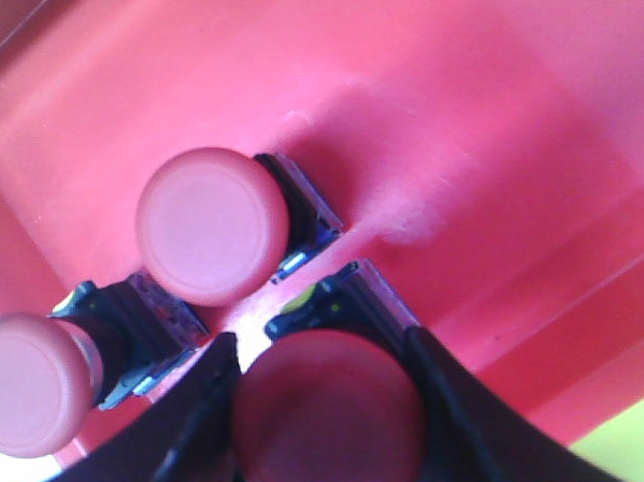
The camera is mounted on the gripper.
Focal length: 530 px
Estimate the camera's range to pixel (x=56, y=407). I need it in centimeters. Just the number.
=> 13.5
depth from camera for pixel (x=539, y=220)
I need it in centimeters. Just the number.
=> 18.3
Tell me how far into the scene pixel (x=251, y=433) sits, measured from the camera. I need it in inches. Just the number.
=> 3.5
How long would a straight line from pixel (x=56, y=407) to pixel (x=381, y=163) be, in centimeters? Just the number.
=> 12.6
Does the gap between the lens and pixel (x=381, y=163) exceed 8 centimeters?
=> yes
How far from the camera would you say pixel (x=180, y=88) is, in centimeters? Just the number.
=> 20.3
